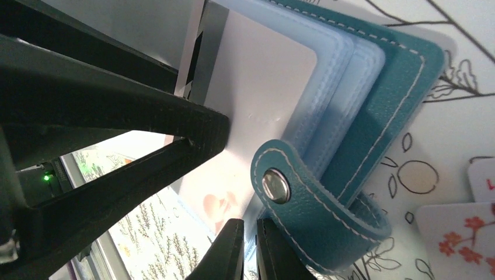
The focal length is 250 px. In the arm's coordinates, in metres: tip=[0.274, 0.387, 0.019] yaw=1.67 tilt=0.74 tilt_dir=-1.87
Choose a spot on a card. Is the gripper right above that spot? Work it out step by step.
Card: pixel (481, 168)
Where the gripper would land: (253, 231)
Gap right in the image ≈ 0.061 m
Gap up in the image ≈ 0.033 m
Image right, in the arm's axes = (cos(yaw), sin(yaw)) = (cos(1.67), sin(1.67)) = (-0.099, 0.995)
Image up, in the arm's axes = (-sin(yaw), cos(yaw)) = (-0.995, -0.099)
Move = gap right × image right + gap up × image up = 0.061 × (-0.099, 0.995) + 0.033 × (-0.995, -0.099) = (-0.039, 0.057) m
Goal = tip + move = (0.274, 0.387) + (-0.039, 0.057) = (0.235, 0.444) m
Distance to move = √((-0.039)² + 0.057²) = 0.069 m
Lined up (within 0.02 m)? 0.069 ≥ 0.02, so no
